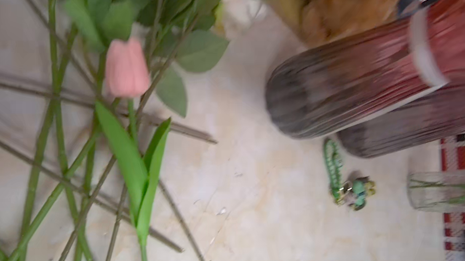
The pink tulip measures 3.2 cm across.
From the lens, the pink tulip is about 20.1 cm away.
